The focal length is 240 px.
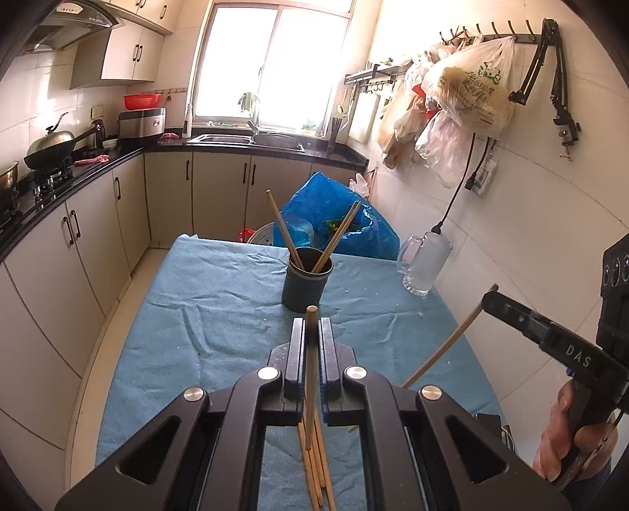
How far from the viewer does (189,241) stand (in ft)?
1.793

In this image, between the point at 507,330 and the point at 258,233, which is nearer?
the point at 507,330

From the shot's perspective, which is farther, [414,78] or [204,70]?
[204,70]

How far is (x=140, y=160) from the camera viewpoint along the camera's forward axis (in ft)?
3.627

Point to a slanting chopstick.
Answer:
(444, 346)

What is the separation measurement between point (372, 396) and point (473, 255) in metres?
0.712

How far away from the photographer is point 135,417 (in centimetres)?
20.8

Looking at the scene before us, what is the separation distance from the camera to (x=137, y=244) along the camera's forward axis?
1.284 meters

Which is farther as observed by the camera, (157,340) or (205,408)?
(157,340)

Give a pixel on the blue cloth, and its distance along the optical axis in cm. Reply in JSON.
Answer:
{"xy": [205, 314], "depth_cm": 39.3}

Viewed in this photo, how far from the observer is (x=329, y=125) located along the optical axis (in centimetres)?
169.1

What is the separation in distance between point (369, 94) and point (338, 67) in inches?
17.12

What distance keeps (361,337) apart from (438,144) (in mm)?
629

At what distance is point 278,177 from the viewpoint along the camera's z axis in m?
1.391

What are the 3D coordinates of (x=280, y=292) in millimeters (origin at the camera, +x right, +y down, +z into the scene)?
(-64, 60, 487)

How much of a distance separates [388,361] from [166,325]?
0.397 meters

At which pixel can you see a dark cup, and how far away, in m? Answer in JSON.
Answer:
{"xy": [306, 285], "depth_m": 0.412}

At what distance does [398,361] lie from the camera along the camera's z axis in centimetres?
40.2

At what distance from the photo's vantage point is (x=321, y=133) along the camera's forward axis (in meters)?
1.775

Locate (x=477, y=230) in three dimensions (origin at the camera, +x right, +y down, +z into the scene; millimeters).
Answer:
(490, -99, 595)
